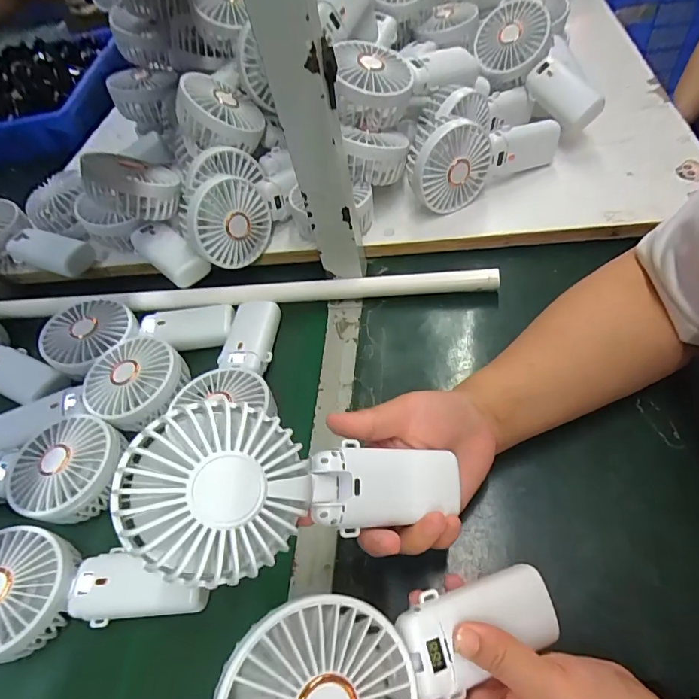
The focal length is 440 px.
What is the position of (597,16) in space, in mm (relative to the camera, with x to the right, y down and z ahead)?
(490, -647, 890)

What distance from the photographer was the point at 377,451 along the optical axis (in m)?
0.253

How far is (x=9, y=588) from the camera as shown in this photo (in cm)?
31.4

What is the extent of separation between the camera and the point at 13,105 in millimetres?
757

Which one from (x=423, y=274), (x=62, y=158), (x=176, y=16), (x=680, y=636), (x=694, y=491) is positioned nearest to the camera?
(x=680, y=636)

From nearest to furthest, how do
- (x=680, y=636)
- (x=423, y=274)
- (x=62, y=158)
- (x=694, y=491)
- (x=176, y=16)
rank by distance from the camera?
(x=680, y=636)
(x=694, y=491)
(x=423, y=274)
(x=176, y=16)
(x=62, y=158)

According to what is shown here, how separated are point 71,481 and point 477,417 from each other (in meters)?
0.319

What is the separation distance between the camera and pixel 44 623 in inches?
11.94

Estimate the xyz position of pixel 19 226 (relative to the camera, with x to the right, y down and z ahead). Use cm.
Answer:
(-37.6, -13.7, 56.2)

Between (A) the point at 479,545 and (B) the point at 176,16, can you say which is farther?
(B) the point at 176,16

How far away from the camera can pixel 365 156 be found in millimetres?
453

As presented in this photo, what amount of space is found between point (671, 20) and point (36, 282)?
173.1 centimetres

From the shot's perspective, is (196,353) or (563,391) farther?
(196,353)

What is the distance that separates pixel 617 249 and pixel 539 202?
99mm

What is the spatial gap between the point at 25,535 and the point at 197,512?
0.240 metres

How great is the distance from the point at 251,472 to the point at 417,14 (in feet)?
2.194

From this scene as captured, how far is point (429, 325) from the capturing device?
17.05 inches

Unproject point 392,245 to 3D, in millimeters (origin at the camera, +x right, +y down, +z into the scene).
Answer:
(50, -110, 489)

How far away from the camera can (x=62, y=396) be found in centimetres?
42.9

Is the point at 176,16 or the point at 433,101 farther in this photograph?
the point at 176,16

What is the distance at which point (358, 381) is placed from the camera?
1.315 feet

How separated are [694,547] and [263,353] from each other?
383 millimetres

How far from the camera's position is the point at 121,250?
1.797ft
